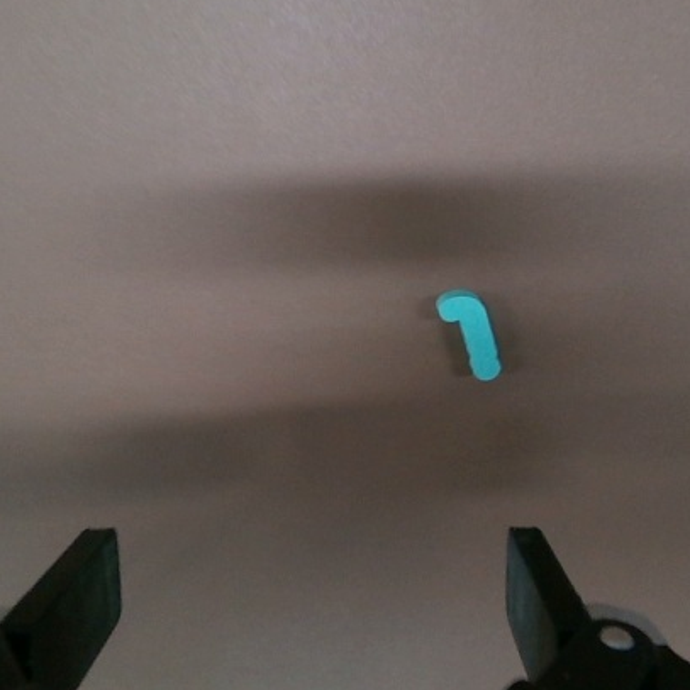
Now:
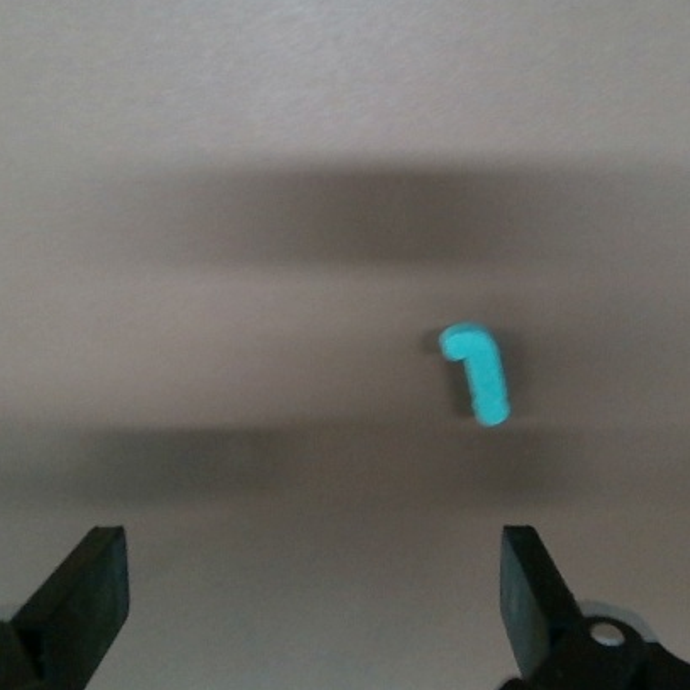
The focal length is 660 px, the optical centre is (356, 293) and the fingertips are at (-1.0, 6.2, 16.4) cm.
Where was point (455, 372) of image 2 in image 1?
[451, 332]
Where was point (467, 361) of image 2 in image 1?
[461, 323]
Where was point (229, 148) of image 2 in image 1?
[239, 144]
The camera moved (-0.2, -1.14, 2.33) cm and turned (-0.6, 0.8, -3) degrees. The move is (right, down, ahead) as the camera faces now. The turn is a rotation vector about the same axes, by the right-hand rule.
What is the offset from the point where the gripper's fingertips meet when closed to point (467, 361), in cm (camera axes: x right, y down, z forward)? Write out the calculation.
Same point in image 1: (461, 323)
Lens distortion: small
Corrected for the turn = (461, 323) rotated by (0.6, -0.8, 3) degrees = (450, 321)
Parallax in y = 321 − 361 = -40 px
Pixels from centre = 321 − 293 = 28 px
Depth = (focal length × move down − pixels from centre × move ahead) ÷ parallax = (660 × (-1.14) − 28 × 2.33) ÷ (-40) = (-752.4 − 65.24) ÷ (-40) = -817.64 ÷ (-40) = 20.4 cm
Right of the camera = (x − centre x) × depth ÷ focal length = (467 − 356) × 20.4 ÷ 660 = 3.4 cm
Down from the camera = (y − centre y) × depth ÷ focal length = (361 − 293) × 20.4 ÷ 660 = 2.1 cm
Offset = (right, down, depth) − fingertips = (3.4, 2.1, 20.4) − (-1.0, 6.2, 16.4) = (4.4, -4.1, 4.0) cm
If I closed now, would that point be between the fingertips? no
